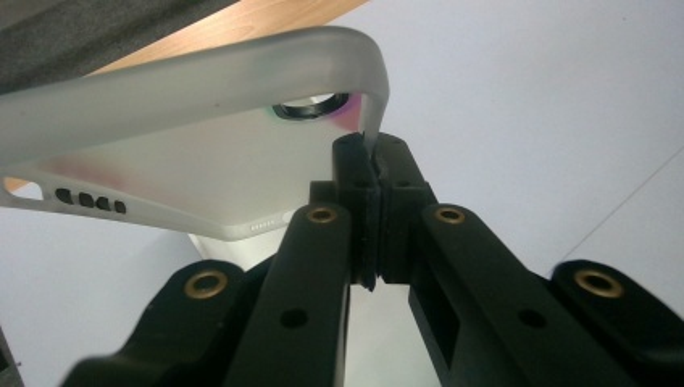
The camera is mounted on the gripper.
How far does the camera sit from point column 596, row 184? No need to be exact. 0.29 m.
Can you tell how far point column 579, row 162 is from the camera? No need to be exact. 0.30 m.
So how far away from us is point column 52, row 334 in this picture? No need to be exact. 0.24 m.
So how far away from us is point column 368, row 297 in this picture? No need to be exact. 0.25 m.
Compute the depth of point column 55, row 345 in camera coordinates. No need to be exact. 0.23 m.
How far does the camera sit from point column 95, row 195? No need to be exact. 0.13 m.
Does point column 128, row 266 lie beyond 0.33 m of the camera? No.
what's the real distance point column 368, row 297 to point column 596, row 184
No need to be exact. 0.22 m.
